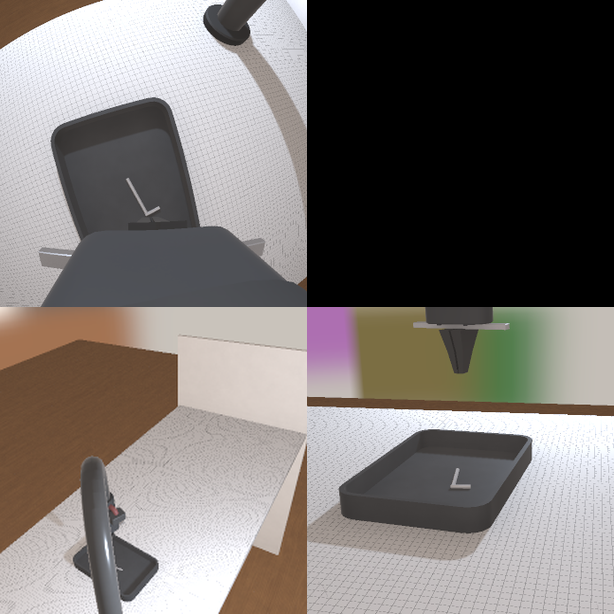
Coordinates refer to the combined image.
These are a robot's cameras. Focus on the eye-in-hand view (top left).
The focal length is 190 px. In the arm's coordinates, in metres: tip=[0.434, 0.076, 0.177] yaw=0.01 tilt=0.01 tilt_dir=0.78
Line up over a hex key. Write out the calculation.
Hex key: pixel (139, 200)
Where the gripper would land: (142, 191)
Gap right in the image ≈ -0.004 m
Gap up in the image ≈ -0.012 m
Image right, in the arm's axes = (cos(yaw), sin(yaw)) = (cos(0.01), sin(0.01)) = (1.000, 0.010)
Image up, in the arm's axes = (-sin(yaw), cos(yaw)) = (-0.010, 1.000)
Move = gap right · image right + gap up · image up = -0.004 · (1.000, 0.010) + (-0.012) · (-0.010, 1.000) = (-0.004, -0.012) m
Goal = tip + move = (0.434, 0.076) + (-0.004, -0.012) = (0.430, 0.064) m
Distance to move = √((-0.004)² + (-0.012)²) = 0.013 m
Lined up before moving (within 0.02 m)? 0.013 < 0.02, so yes
